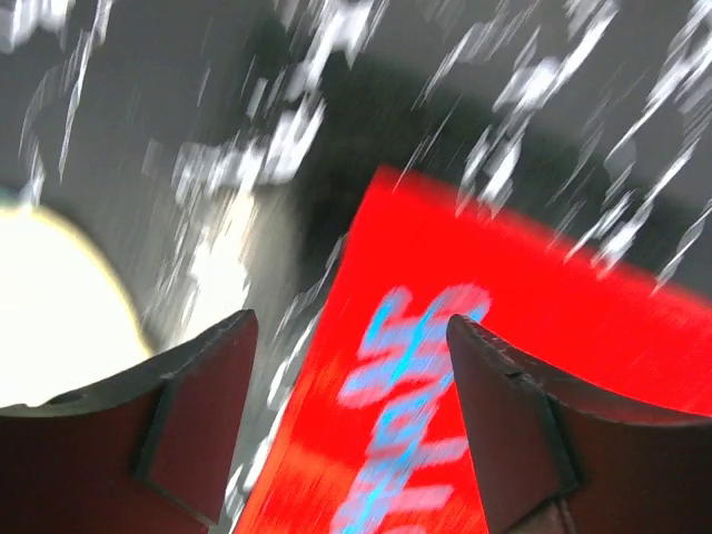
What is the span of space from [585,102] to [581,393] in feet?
0.50

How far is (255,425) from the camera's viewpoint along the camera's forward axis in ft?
0.71

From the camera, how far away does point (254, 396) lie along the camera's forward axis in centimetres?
21.2

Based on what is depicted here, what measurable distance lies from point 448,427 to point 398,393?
0.106 feet

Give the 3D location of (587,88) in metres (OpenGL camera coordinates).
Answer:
(0.099, 0.078, -0.184)

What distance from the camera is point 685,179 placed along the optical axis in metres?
0.19

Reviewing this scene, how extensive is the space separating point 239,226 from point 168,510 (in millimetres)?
129

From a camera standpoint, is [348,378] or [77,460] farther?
[348,378]

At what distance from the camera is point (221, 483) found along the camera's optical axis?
11.6cm

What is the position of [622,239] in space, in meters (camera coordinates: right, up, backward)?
(0.123, 0.015, -0.199)

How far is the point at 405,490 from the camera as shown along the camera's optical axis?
22.5 cm

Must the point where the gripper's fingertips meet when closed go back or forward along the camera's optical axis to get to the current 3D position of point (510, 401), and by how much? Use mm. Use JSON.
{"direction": "back", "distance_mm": 55}

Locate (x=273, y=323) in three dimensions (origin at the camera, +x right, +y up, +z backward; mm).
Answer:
(-40, -24, -203)

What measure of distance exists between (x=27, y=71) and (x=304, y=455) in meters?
0.21

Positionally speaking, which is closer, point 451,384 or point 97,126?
point 97,126

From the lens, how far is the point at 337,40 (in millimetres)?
177

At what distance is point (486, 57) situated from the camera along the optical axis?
18.0 centimetres

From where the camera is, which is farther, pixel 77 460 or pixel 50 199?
pixel 50 199

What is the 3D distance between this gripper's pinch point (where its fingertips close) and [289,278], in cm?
6.0

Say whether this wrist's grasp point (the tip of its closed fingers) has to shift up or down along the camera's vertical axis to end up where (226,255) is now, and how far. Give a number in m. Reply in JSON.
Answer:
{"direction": "up", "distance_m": 0.026}

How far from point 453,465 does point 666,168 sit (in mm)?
174

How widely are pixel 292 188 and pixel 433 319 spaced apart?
89mm

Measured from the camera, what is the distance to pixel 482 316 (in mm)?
205

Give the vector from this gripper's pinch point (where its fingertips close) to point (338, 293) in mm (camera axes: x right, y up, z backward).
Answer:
(-7, 9, -52)

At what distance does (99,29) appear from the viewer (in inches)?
6.84
